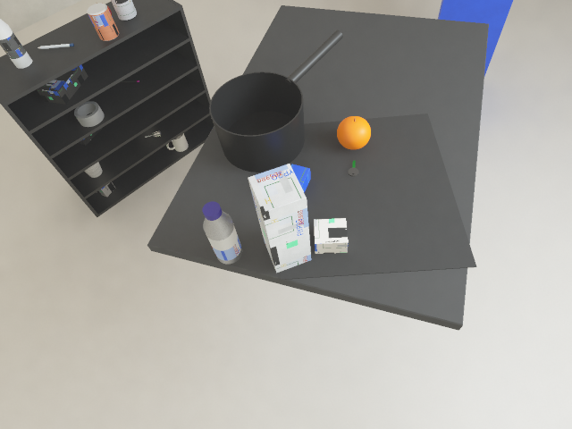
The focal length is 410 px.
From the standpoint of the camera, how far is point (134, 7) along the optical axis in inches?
63.70

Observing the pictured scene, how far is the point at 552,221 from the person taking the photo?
1.756 meters

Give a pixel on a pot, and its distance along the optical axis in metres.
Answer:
(264, 113), 1.009 metres

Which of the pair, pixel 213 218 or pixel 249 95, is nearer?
pixel 213 218

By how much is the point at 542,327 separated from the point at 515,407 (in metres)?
0.320

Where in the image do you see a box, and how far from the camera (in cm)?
(282, 216), 63.1 cm

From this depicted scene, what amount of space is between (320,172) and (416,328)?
936 mm

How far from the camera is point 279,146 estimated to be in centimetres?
85.6

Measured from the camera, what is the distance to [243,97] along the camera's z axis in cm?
96.9

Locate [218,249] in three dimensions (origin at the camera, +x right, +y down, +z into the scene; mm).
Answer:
(-122, 64, 748)

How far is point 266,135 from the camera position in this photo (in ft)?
2.680

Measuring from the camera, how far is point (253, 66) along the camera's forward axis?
112.6 centimetres

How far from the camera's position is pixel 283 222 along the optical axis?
0.646 m

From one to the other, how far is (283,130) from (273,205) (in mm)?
267

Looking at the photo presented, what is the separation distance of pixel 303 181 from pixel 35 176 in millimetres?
1897

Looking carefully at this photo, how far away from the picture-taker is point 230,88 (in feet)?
3.046

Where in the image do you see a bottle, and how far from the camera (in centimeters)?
(222, 233), 70.6 centimeters

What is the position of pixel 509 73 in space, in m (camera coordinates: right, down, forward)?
(1.243, -0.781, 2.288)

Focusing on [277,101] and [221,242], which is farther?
[277,101]

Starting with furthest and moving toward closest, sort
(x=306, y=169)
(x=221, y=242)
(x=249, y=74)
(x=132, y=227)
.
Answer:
(x=132, y=227) > (x=249, y=74) > (x=306, y=169) > (x=221, y=242)
